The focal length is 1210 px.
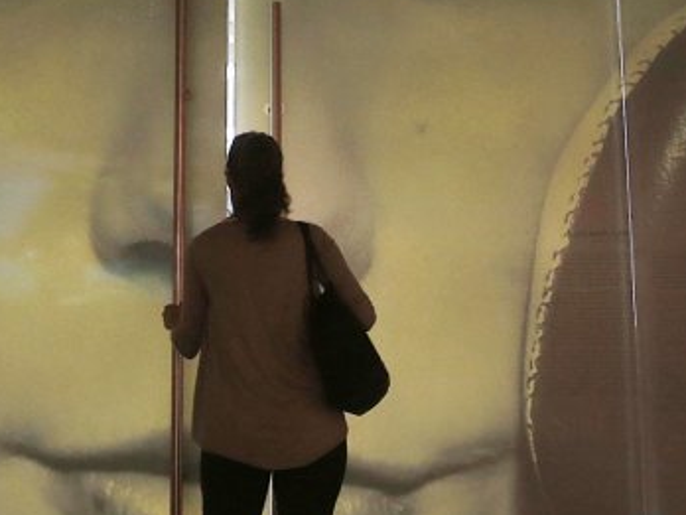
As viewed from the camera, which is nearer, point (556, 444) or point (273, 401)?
point (273, 401)

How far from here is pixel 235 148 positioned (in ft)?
8.37

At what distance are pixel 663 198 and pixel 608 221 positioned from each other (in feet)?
0.51

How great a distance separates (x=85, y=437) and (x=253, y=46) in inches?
45.2

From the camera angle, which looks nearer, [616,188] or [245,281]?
[245,281]

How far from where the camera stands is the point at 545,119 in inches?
134

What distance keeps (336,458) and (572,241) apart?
1.15 metres

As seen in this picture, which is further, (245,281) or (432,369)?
(432,369)

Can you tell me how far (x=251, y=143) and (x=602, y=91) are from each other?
1.27 metres

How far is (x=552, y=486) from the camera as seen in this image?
328 centimetres

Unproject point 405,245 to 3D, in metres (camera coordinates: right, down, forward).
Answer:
(0.16, -0.03, 3.32)

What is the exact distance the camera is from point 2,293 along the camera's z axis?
10.5 ft

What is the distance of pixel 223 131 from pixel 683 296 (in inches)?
50.2

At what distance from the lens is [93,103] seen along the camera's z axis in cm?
325

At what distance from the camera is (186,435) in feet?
10.2

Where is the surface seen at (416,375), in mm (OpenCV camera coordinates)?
(187, 310, 3287)

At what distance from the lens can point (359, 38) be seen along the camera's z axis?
3372 millimetres

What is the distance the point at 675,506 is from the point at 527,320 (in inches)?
23.1

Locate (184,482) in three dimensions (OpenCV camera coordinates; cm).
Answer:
(-40, 57, 309)

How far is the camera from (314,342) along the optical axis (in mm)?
2498

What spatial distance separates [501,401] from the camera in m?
3.29
